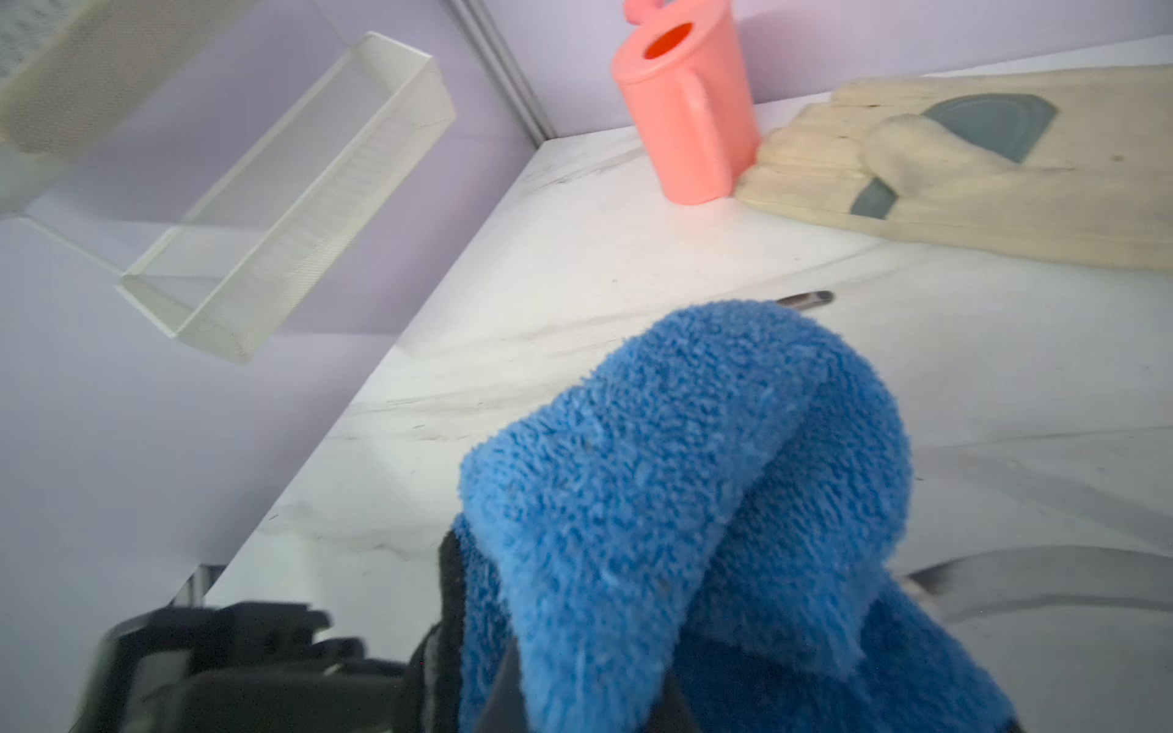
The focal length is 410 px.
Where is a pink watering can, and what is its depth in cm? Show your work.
Pixel: (678, 67)
Edges: (628, 109), (748, 83)
Size in the image = sqrt((748 - 628)^2 + (109 - 83)^2) = 123 px
Actual size: about 9.2 cm
Depth = focal length * actual size / size in the image = 410 * 9.2 / 123 = 30.7 cm
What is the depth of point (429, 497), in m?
0.358
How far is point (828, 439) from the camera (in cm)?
8.1
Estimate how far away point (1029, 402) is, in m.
0.185
